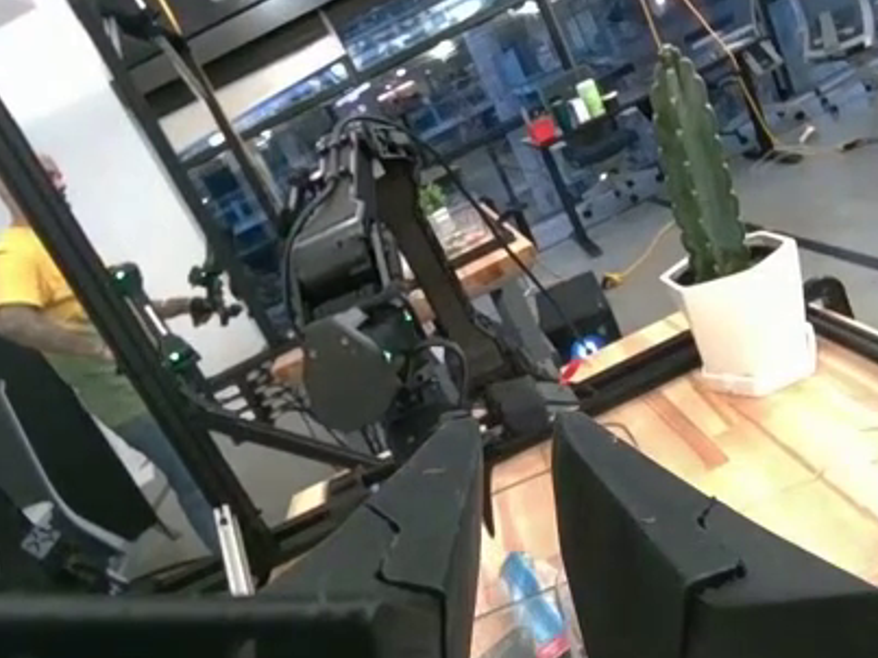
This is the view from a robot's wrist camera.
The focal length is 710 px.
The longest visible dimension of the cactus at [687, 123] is 23.7 centimeters.
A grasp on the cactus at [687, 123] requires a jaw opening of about 5.9 centimeters.
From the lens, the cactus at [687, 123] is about 69.3 centimeters away.
